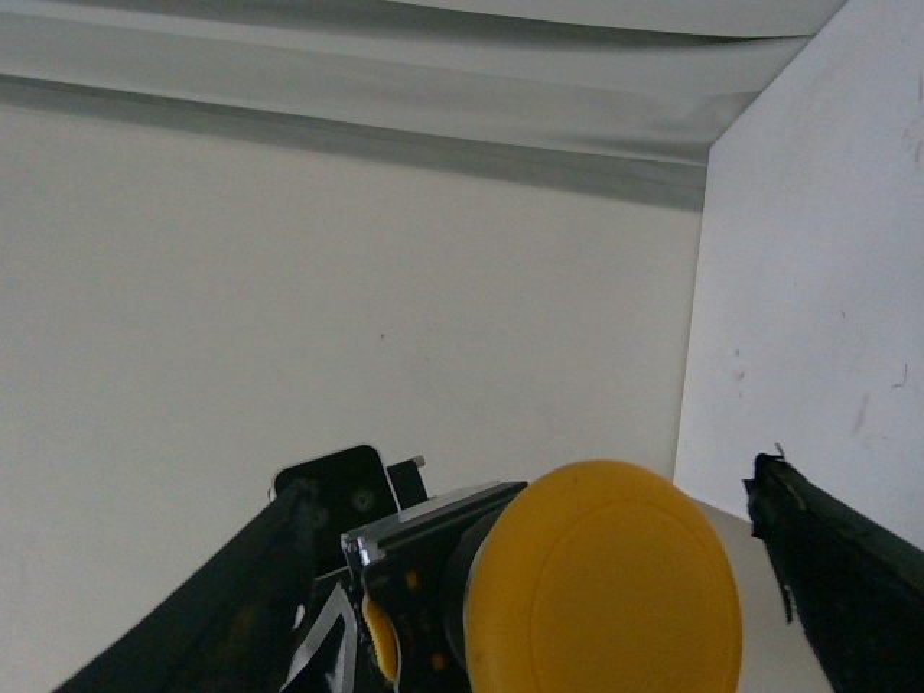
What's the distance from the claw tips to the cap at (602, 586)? 1.2 in
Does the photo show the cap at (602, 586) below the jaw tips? yes
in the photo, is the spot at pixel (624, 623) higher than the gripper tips no
